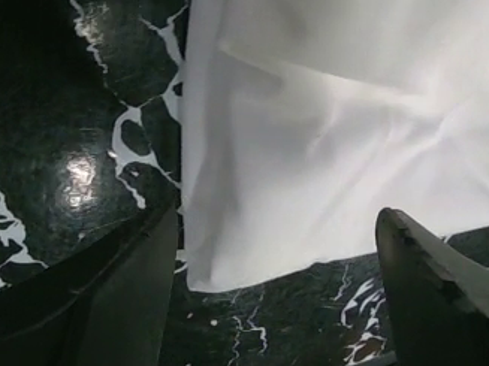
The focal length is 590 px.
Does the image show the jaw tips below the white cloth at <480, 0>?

yes

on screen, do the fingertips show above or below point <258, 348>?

above

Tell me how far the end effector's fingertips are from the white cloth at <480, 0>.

72 millimetres

